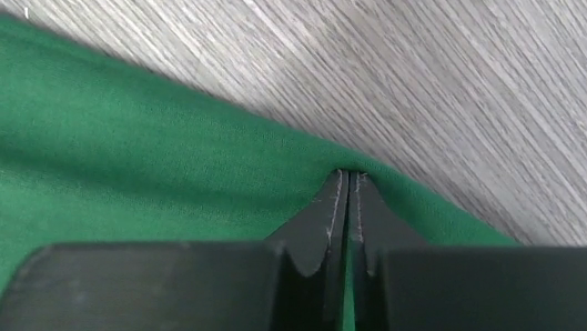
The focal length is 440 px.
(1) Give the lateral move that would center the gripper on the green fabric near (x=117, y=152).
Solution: Left 73 millimetres
